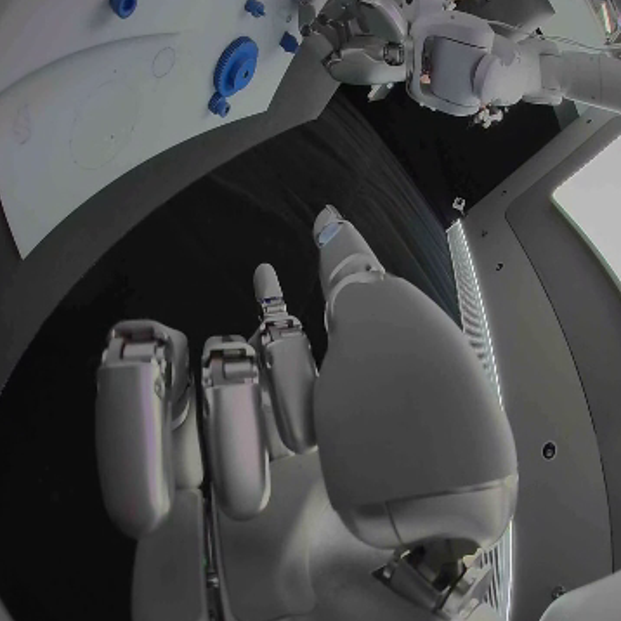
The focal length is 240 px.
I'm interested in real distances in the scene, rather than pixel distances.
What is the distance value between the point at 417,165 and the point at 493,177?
3.506 ft

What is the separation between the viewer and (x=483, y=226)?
7.436 feet

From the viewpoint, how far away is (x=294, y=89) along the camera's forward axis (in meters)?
0.407

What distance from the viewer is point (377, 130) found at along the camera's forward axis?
99.91 inches

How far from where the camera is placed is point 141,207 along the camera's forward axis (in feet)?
0.788

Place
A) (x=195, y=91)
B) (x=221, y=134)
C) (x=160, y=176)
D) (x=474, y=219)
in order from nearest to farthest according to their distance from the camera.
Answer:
(x=195, y=91)
(x=160, y=176)
(x=221, y=134)
(x=474, y=219)

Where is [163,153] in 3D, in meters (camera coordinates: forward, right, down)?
(0.221, -0.173, -0.145)

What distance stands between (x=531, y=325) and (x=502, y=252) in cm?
85.6

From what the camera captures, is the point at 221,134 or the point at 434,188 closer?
the point at 221,134

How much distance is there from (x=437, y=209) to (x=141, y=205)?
3.384 meters

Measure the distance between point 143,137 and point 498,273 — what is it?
2487 millimetres

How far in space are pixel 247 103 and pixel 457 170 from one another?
315.5 centimetres

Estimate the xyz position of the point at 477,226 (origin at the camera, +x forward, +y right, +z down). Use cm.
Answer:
(236.1, 205.7, -85.2)

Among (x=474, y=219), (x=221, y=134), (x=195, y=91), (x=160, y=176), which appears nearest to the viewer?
(x=195, y=91)

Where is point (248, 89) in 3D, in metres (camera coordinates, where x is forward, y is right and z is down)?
(0.271, -0.092, -0.250)

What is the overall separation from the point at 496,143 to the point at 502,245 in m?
1.230

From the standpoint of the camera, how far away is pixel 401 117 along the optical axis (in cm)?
233.8

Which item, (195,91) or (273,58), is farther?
(273,58)

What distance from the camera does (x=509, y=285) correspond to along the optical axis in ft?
5.135

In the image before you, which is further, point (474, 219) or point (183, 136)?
point (474, 219)

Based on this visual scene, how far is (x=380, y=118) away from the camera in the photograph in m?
2.442

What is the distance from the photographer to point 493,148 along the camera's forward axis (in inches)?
82.48

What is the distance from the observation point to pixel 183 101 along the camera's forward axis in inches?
7.21
